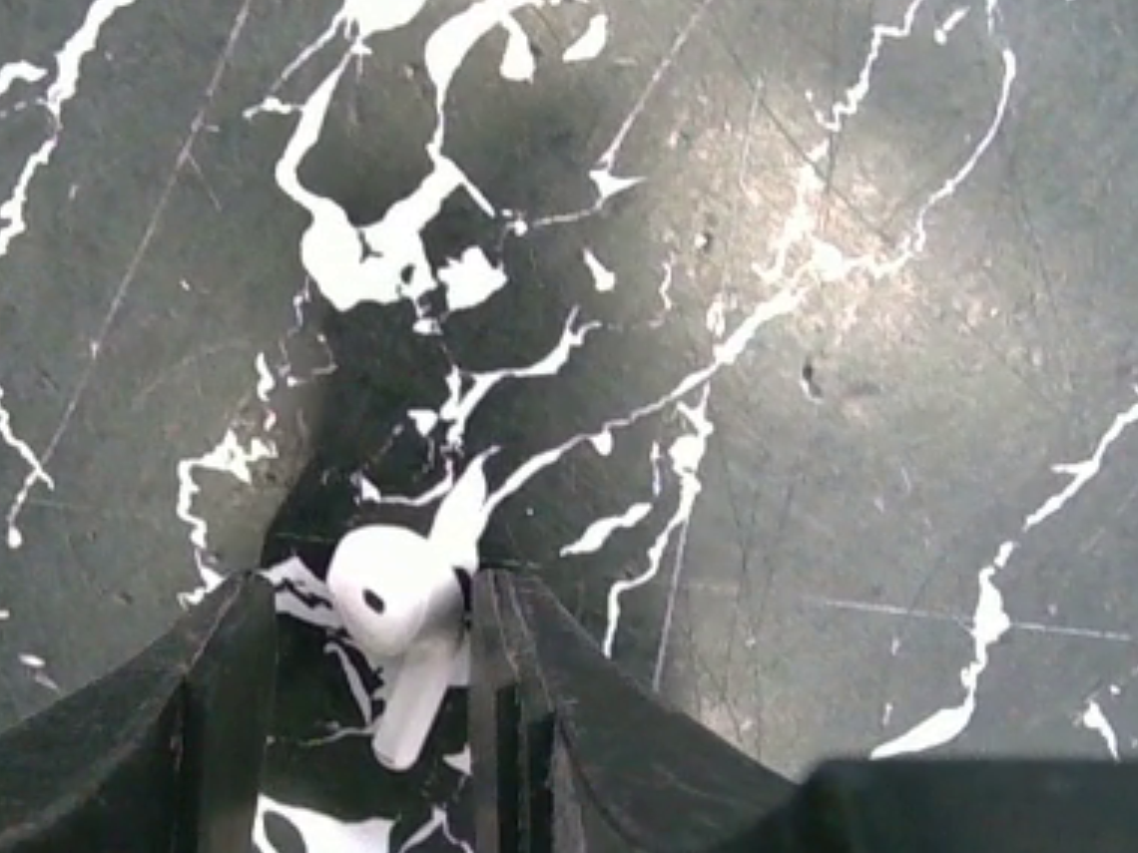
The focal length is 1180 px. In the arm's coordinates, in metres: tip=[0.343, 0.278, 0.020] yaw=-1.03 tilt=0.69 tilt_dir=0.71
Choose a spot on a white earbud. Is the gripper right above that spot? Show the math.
White earbud: at (402, 600)
Going straight down, the gripper lands at: (369, 592)
Gap right in the picture ~ 0.004 m
Gap up in the picture ~ -0.001 m
Picture right, in the arm's axes = (cos(yaw), sin(yaw)) = (cos(-1.03), sin(-1.03)) = (0.515, -0.857)
Picture up, in the arm's axes = (-sin(yaw), cos(yaw)) = (0.857, 0.515)
Move = gap right * picture right + gap up * picture up = 0.004 * (0.515, -0.857) + (-0.001) * (0.857, 0.515) = (0.001, -0.004) m
Goal = tip + move = (0.343, 0.278) + (0.001, -0.004) = (0.344, 0.274) m
Distance to move = sqrt(0.001**2 + (-0.004)**2) = 0.004 m
Lined up (within 0.02 m)? 0.004 < 0.02, so yes
